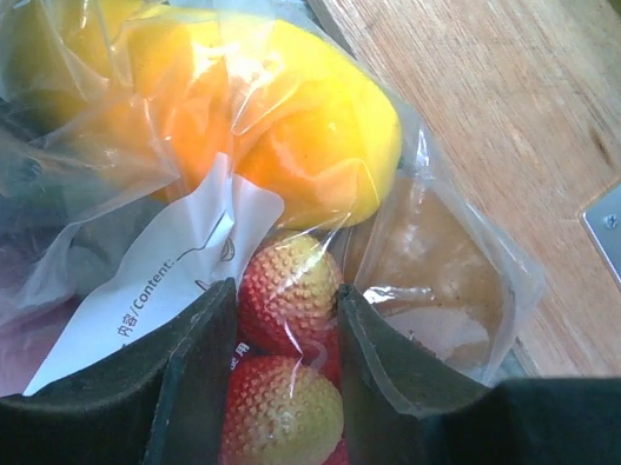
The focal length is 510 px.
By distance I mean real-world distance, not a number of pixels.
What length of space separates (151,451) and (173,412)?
0.40 inches

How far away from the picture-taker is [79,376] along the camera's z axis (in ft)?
0.26

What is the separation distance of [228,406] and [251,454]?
13mm

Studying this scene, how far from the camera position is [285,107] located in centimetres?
14.0

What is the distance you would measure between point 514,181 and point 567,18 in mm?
91

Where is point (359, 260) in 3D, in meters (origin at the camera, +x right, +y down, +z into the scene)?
(0.016, 0.009, 0.163)

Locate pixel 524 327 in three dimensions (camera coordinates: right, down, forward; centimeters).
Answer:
(10.3, 4.6, 24.7)

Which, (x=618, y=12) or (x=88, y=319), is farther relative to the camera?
(x=618, y=12)

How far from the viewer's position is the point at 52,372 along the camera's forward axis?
0.13m

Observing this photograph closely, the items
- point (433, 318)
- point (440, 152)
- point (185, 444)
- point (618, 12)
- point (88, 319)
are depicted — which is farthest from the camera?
point (618, 12)

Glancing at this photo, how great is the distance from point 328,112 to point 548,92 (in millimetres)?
165

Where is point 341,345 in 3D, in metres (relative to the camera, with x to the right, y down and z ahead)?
(0.008, 0.028, 0.127)

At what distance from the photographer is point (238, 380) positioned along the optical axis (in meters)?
0.14

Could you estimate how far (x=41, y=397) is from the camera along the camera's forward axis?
0.226 ft

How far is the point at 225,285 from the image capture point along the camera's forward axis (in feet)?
0.46

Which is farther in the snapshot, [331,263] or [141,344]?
[331,263]

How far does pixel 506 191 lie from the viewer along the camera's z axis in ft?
0.81

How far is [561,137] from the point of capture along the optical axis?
256 mm

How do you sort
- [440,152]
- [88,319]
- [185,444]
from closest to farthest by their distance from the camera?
[185,444] → [88,319] → [440,152]

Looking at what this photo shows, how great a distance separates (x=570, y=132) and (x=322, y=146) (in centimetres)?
17.5

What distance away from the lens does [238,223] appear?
14.7 cm

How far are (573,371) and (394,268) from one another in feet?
0.46
